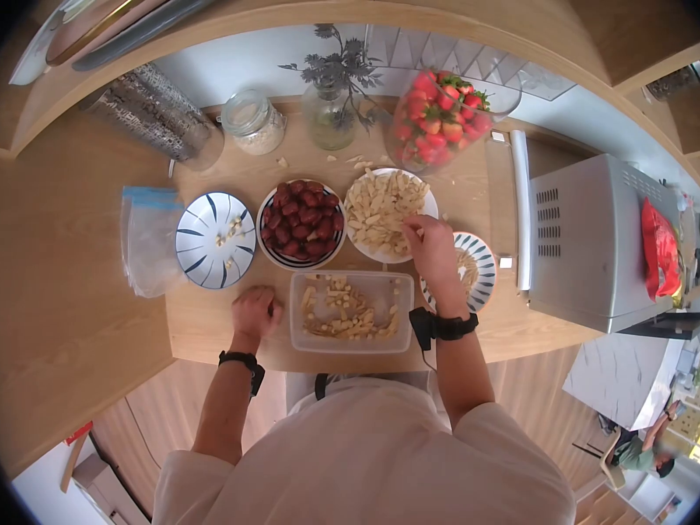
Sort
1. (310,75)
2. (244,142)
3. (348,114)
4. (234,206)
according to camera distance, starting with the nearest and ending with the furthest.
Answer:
(348,114)
(310,75)
(244,142)
(234,206)

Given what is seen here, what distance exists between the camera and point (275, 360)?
56.4cm

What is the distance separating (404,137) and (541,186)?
342 millimetres

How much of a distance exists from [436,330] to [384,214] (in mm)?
244

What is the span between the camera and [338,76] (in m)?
0.29

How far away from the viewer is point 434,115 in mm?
320

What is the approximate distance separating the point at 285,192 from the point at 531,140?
593 millimetres

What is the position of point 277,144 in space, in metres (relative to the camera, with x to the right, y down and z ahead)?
(-0.150, -0.241, 0.498)

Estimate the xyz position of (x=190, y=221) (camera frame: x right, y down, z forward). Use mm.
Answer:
(-350, -90, 510)

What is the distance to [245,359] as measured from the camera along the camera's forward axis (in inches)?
17.49

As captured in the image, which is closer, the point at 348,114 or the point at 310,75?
the point at 348,114

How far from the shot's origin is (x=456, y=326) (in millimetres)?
374

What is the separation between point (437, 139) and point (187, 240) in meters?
0.53

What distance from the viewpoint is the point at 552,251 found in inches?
17.63

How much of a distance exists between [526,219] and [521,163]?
14.3cm

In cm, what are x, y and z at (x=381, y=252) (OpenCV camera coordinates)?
(6.2, -1.9, 52.5)

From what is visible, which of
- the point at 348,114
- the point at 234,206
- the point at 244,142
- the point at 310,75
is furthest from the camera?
the point at 234,206

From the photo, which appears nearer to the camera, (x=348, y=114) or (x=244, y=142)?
(x=348, y=114)

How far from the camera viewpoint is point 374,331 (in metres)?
0.55

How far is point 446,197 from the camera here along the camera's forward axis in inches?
21.47

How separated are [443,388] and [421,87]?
472 mm

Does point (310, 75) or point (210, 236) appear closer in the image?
point (310, 75)

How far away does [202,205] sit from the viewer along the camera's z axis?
1.669 ft
